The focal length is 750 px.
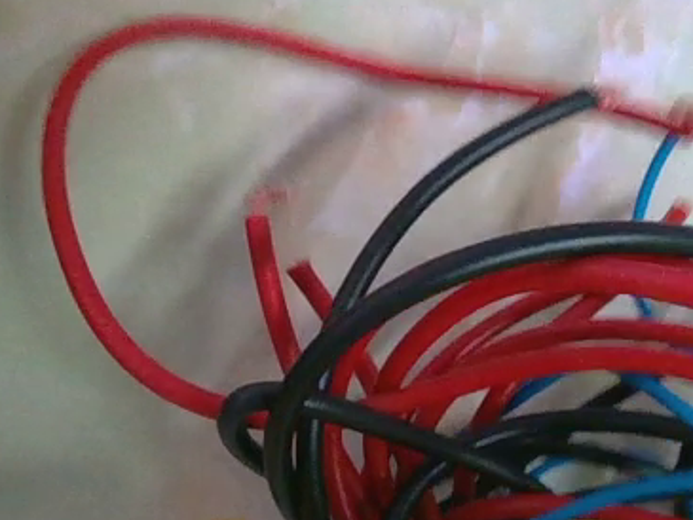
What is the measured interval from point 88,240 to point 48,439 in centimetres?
3.2

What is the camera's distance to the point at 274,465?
0.289ft

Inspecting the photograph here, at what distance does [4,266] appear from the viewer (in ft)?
0.398

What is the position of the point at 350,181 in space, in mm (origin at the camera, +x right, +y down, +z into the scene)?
(1, -14, 130)

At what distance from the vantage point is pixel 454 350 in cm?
10.3

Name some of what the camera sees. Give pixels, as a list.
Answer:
- black wire [431, 186]

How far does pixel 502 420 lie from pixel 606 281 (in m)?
0.035

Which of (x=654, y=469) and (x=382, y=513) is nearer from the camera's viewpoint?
(x=382, y=513)

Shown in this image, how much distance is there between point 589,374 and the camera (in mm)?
124

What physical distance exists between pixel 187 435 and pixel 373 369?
34 mm

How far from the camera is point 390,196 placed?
13.0 centimetres

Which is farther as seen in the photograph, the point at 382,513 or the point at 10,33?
the point at 10,33

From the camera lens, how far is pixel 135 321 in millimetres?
122

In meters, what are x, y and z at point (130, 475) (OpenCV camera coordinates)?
(-0.033, 0.033, 0.117)

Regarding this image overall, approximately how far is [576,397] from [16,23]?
0.114 meters

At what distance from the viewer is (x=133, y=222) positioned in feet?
0.410

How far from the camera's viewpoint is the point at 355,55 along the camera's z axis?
0.135m
